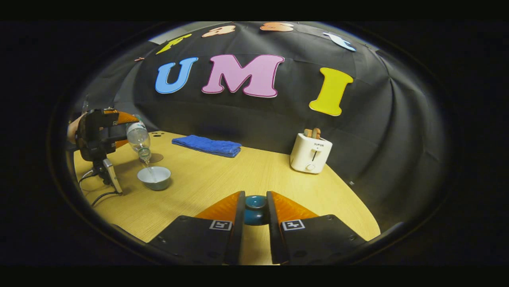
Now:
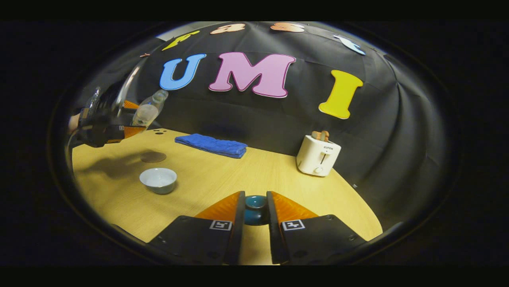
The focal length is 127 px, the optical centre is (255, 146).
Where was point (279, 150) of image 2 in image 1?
[273, 148]
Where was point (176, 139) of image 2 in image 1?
[173, 141]
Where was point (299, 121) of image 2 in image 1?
[290, 120]
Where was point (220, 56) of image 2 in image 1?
[211, 58]
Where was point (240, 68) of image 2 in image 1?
[230, 70]
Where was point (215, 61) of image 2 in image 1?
[207, 64]
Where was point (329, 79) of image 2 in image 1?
[319, 77]
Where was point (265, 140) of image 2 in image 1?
[259, 140]
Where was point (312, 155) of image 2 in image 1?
[303, 152]
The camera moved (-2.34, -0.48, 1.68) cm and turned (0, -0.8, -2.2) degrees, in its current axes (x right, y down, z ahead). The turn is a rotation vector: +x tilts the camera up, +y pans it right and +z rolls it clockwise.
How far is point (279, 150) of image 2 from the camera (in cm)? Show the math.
Same point in image 1: (273, 148)
Lens distortion: small
Without the rotation = (273, 148) rotated by (0, 0.8, 2.2) degrees = (275, 149)
Disparity in x = 275 − 279 = -4 px, too small to triangulate
Depth by eye ≈ 66.4 cm
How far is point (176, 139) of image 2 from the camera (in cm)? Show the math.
Same point in image 1: (173, 141)
Lens distortion: too large to triangulate
Depth by eye ≈ 55.7 cm
